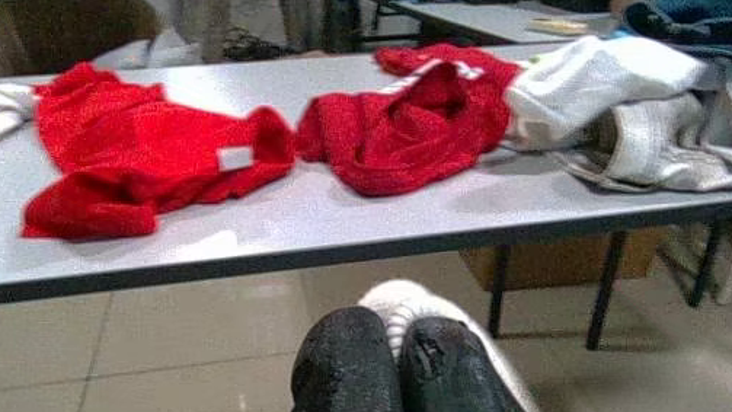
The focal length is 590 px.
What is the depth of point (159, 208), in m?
0.46
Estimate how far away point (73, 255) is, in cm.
41.3
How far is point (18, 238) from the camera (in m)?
0.44
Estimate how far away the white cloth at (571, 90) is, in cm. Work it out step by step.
Physical size ~ 14.9 cm
Opposite edges: (513, 115), (671, 49)
Apparent size = sqrt((671 - 513)**2 + (115 - 49)**2) = 171 px
Distance from the camera = focal length * physical size / apparent size = 590 * 14.9 / 171 = 51.4 cm
